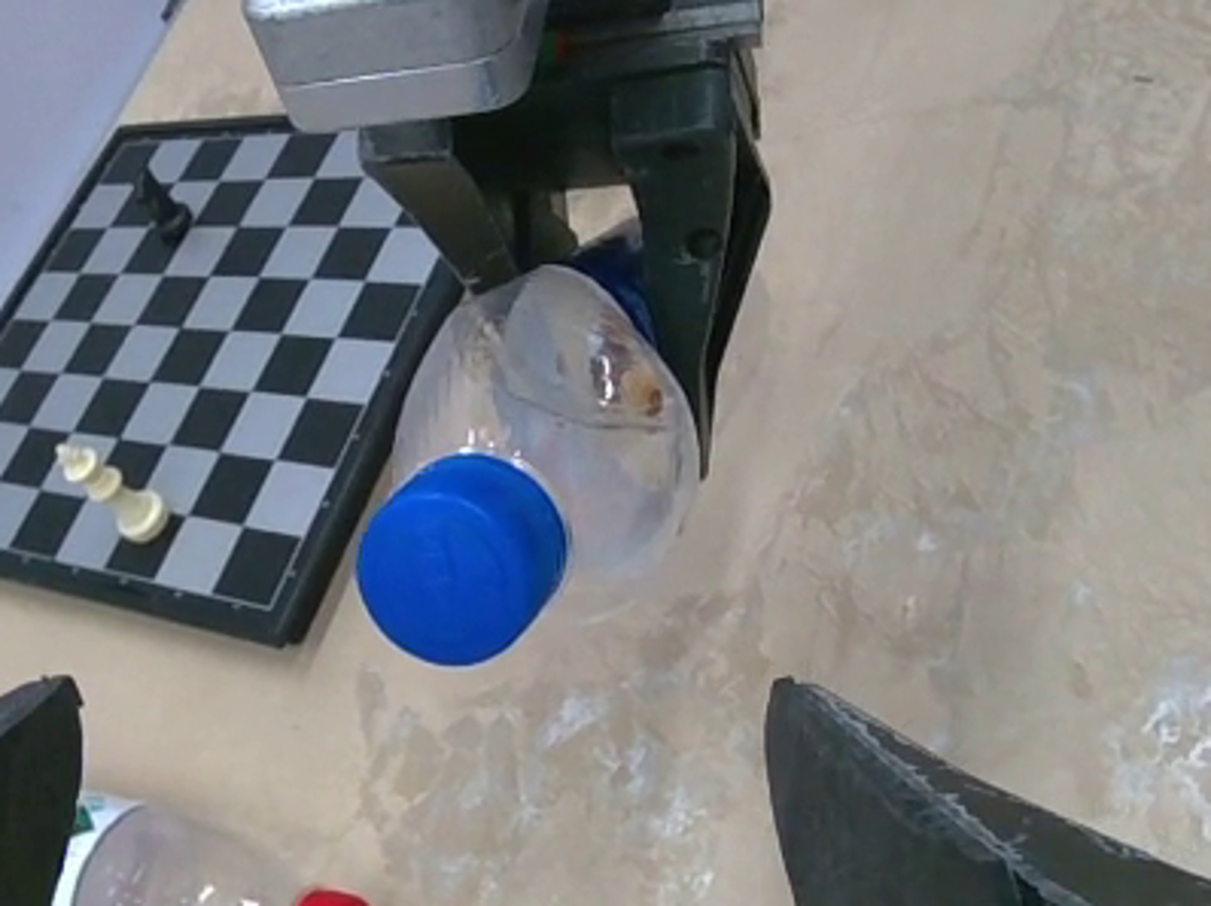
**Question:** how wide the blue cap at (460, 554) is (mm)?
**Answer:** 34 millimetres.

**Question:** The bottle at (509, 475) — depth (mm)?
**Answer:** 191 millimetres.

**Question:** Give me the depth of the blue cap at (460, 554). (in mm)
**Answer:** 185 millimetres.

